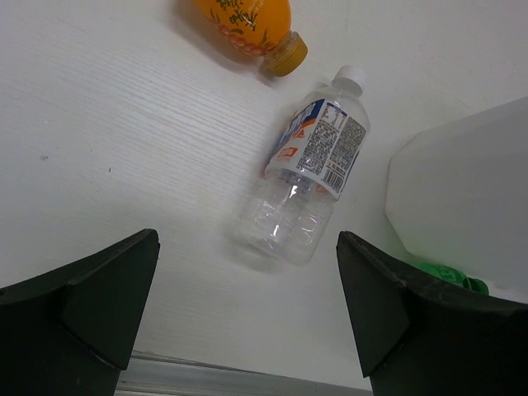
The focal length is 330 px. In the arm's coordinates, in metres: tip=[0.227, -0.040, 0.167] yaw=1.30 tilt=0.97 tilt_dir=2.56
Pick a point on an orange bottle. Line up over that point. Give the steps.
Orange bottle: pixel (256, 26)
Going straight down, the gripper lands at: (183, 223)
Gap right in the image ≈ 0.045 m
Gap up in the image ≈ 0.160 m
Image right, in the arm's axes = (cos(yaw), sin(yaw)) = (cos(1.30), sin(1.30)) = (0.267, 0.964)
Image up, in the arm's axes = (-sin(yaw), cos(yaw)) = (-0.964, 0.267)
Move = gap right × image right + gap up × image up = 0.045 × (0.267, 0.964) + 0.160 × (-0.964, 0.267) = (-0.142, 0.086) m
Goal = tip + move = (0.227, -0.040) + (-0.142, 0.086) = (0.085, 0.046) m
Distance to move = √((-0.142)² + 0.086²) = 0.166 m
Lined up before the move (within 0.02 m)? 0.166 ≥ 0.02, so no
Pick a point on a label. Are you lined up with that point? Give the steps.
Label: pixel (319, 144)
Going straight down, the gripper lands at: (183, 223)
Gap right in the image ≈ 0.100 m
Gap up in the image ≈ 0.067 m
Image right, in the arm's axes = (cos(yaw), sin(yaw)) = (cos(1.30), sin(1.30)) = (0.267, 0.964)
Image up, in the arm's axes = (-sin(yaw), cos(yaw)) = (-0.964, 0.267)
Move = gap right × image right + gap up × image up = 0.100 × (0.267, 0.964) + 0.067 × (-0.964, 0.267) = (-0.038, 0.114) m
Goal = tip + move = (0.227, -0.040) + (-0.038, 0.114) = (0.189, 0.074) m
Distance to move = √((-0.038)² + 0.114²) = 0.120 m
Lined up (within 0.02 m)? 0.120 ≥ 0.02, so no
